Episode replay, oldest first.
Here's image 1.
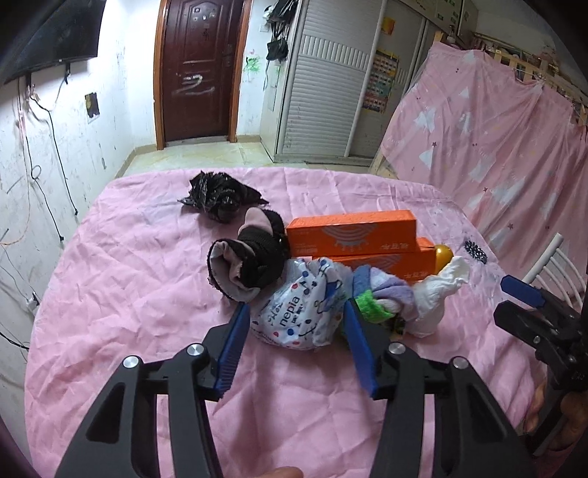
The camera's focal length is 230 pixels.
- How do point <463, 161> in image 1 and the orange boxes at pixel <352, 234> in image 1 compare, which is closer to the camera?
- The orange boxes at pixel <352, 234> in image 1
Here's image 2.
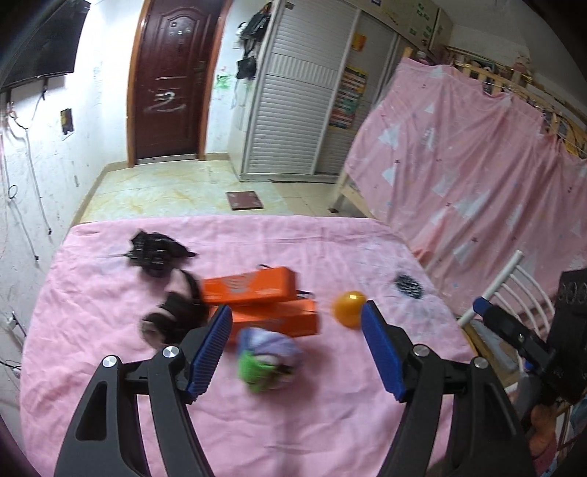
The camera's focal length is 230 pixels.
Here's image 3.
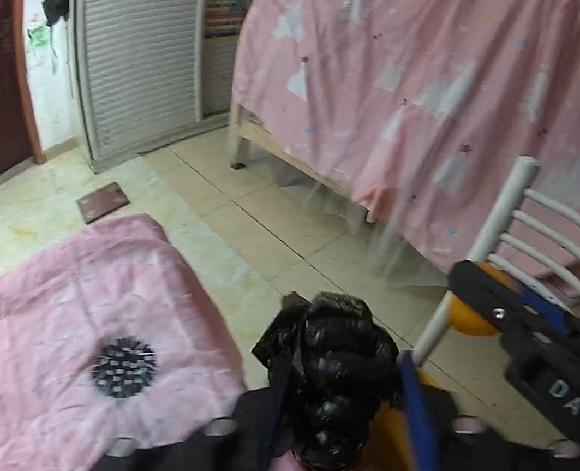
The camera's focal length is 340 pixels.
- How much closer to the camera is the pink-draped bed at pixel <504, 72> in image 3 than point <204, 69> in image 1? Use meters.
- 0.839 metres
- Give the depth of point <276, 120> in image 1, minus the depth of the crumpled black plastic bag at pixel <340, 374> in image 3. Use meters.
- 1.636 metres
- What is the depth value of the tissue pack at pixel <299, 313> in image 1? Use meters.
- Approximately 0.123 metres
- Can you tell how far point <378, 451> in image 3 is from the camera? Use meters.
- Approximately 0.405 metres
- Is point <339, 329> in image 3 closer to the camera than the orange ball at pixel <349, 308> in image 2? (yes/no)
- Yes
